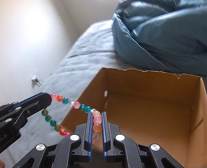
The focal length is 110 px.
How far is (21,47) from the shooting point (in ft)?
3.183

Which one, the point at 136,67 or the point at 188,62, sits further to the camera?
the point at 136,67

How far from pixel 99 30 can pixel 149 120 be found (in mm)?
762

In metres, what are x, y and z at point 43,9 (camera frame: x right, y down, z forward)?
(-0.812, -1.054, 1.129)

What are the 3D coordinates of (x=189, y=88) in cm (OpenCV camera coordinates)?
(19.0, 0.7, 19.4)

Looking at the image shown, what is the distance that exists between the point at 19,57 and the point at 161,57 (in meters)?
1.309

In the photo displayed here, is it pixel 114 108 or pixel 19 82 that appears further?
pixel 19 82

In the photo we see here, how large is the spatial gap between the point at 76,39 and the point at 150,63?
5.657 feet

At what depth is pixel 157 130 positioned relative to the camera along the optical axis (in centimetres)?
22.9

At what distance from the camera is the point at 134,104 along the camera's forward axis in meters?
0.301

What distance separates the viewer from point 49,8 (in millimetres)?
1222

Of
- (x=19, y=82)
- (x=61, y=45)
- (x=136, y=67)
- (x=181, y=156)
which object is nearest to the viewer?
(x=181, y=156)

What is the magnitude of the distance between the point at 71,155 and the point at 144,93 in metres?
0.251

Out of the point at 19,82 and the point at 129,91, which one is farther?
the point at 19,82

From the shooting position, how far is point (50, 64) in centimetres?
138.4

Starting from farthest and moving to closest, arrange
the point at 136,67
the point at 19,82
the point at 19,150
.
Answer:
the point at 19,82 > the point at 136,67 > the point at 19,150

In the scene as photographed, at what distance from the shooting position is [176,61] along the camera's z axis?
0.316 m

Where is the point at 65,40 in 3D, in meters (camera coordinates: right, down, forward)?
(-0.579, -0.689, 1.593)

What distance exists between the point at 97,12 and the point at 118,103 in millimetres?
1734

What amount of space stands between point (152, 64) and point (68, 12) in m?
1.824

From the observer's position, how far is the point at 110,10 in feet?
4.806

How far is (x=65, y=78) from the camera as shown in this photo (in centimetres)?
48.3

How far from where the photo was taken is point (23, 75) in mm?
1029
